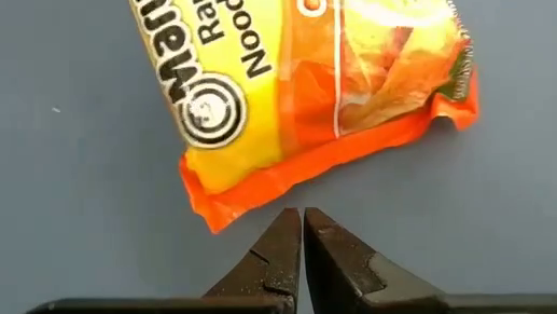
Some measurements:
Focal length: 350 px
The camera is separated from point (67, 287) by 0.168 metres.
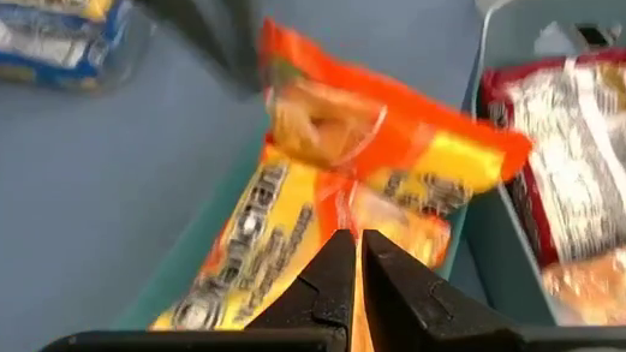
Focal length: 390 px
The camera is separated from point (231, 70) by 0.116 metres.
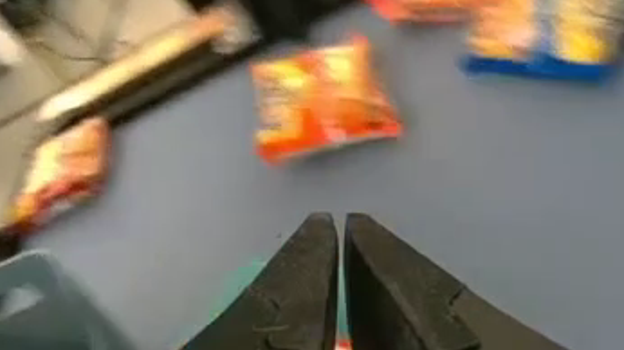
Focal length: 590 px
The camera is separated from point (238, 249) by 0.472 metres.
